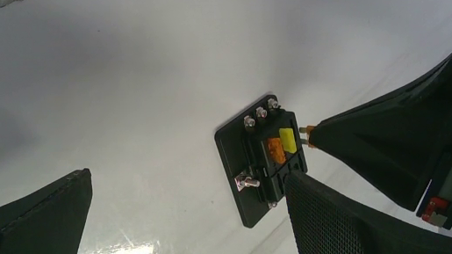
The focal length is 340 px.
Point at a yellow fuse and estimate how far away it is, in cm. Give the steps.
Location: (286, 133)
Edge pixels: (285, 128), (291, 153)
Span in pixels = √((291 − 285)² + (153 − 128)²) = 26 px
Real span ≈ 1.9 cm
Depth = focal length × real span ÷ span in pixels = 340 × 1.9 ÷ 26 = 24.8 cm
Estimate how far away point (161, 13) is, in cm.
20.6
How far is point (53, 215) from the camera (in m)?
0.111
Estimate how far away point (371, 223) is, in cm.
8.6
